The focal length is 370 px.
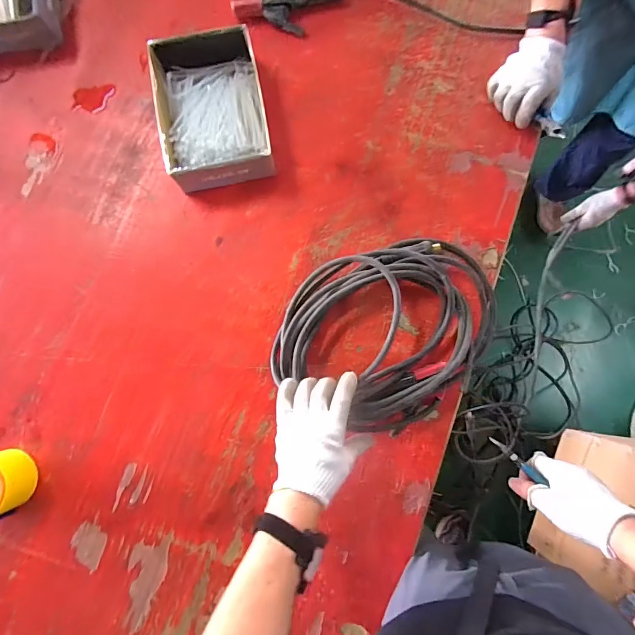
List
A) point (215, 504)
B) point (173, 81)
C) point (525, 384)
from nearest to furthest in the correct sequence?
point (215, 504)
point (173, 81)
point (525, 384)

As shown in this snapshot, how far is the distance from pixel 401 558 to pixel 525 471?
0.773ft

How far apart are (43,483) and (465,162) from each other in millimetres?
908

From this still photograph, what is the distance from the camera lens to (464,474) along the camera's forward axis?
4.413 ft

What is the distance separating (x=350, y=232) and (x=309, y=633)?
64.7cm

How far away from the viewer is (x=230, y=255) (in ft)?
2.126

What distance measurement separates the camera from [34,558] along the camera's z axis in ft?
1.968

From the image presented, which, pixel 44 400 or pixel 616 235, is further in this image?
pixel 616 235

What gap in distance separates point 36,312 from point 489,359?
4.507ft

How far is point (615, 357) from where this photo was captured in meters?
1.419

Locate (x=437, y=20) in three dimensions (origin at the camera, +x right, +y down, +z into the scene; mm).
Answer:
(221, -546, 671)

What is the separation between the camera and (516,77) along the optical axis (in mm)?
614

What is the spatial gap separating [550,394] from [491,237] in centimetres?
100.4

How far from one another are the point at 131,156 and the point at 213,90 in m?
0.191

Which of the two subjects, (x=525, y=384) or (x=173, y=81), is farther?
(x=525, y=384)

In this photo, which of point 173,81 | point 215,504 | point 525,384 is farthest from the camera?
point 525,384

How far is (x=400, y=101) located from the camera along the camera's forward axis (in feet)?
2.188

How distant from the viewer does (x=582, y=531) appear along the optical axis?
44.7 cm

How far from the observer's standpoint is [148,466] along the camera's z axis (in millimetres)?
615

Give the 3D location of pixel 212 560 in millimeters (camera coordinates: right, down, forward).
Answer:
(-166, 386, 591)

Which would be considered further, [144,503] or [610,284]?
[610,284]

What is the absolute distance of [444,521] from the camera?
1.312 metres

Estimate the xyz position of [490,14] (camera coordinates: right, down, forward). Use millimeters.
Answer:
(325, -570, 686)
